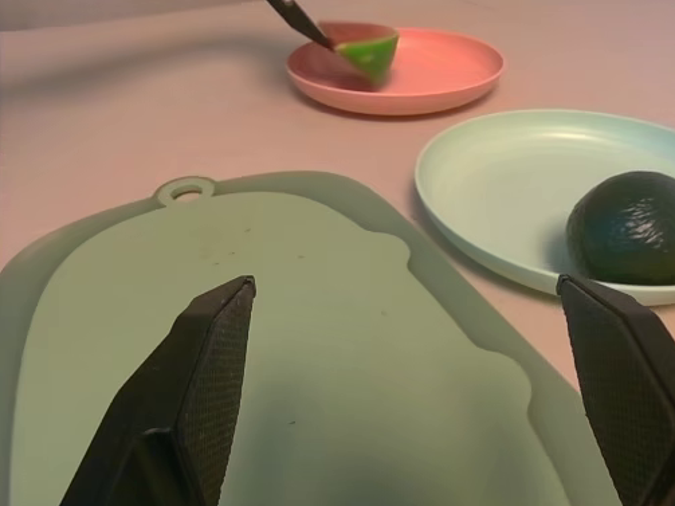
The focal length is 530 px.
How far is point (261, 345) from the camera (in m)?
0.214
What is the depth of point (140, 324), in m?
0.222
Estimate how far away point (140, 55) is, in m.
0.493
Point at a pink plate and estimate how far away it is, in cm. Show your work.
Position in the image: (443, 69)
Edge pixels: (289, 71), (502, 71)
Span in the image = 502 − 289 = 213 px
Physical span ≈ 17.2 cm
Distance = focal length × physical span ÷ span in the image = 530 × 17.2 ÷ 213 = 42.8 cm
